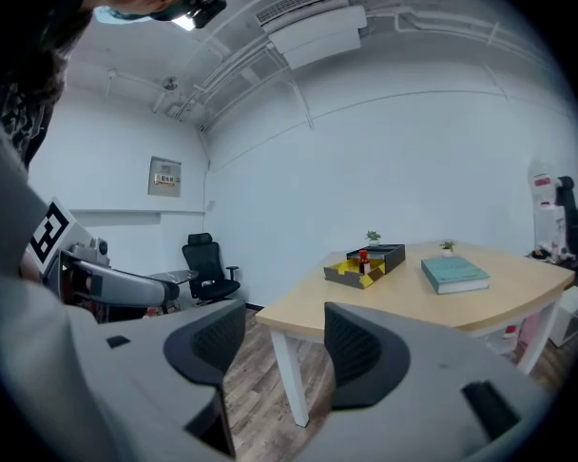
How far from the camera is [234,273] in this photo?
6.486 ft

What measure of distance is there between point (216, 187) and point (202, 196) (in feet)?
0.95

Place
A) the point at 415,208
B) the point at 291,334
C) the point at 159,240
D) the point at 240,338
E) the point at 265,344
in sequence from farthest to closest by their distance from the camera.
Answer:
the point at 159,240 > the point at 265,344 > the point at 415,208 > the point at 291,334 > the point at 240,338

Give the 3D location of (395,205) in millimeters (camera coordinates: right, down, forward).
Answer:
(897, -210, 1043)

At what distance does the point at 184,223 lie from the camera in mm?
1838

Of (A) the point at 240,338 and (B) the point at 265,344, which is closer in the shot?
(A) the point at 240,338

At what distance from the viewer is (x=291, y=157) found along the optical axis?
1.48m

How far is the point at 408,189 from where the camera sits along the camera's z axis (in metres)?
0.98

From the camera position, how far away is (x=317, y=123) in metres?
1.32

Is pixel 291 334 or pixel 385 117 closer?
pixel 291 334

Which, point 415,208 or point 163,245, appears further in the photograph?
point 163,245

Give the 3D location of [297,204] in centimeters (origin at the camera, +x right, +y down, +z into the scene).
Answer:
(8.4, -27.0, 146.3)

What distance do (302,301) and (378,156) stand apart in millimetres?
1332

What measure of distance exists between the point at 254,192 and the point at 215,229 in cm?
97.0

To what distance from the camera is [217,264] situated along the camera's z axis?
1954mm

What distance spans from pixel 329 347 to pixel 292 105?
6.924ft

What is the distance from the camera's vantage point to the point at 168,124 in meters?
1.56

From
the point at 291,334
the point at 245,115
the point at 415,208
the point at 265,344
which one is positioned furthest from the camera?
the point at 245,115

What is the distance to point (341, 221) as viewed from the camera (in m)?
1.26

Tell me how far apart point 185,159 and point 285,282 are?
2.43 metres

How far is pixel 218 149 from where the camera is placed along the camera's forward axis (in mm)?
2080

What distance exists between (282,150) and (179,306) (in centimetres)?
240.1

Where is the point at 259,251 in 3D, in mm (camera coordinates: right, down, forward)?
(-368, 253, 1729)
